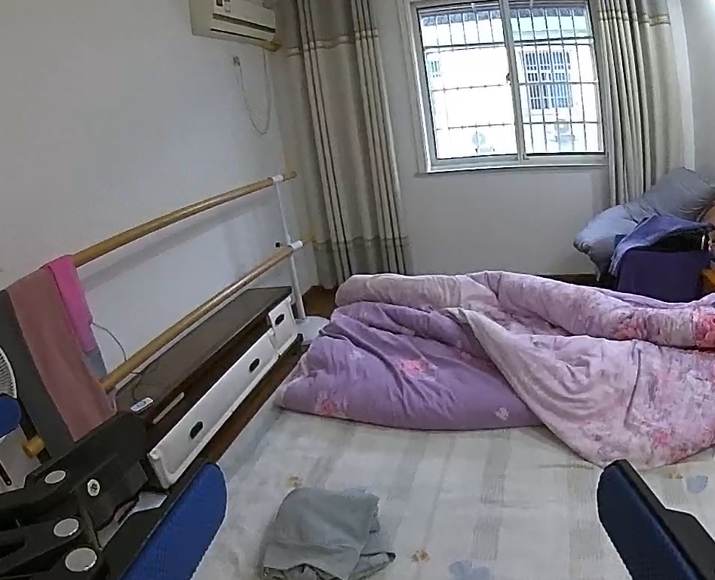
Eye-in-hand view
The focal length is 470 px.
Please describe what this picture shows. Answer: The picture shows a bedroom viewed from above a bed with a rumpled floral quilt and a piece of folded cloth on it, with a barred window, curtains, a low cabinet and wooden rails beyond, and parts of a gripper in the foreground.
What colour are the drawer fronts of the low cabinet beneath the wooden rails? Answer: White
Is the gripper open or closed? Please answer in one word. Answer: Open
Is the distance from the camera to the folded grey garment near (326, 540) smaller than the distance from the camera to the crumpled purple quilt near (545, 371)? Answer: yes
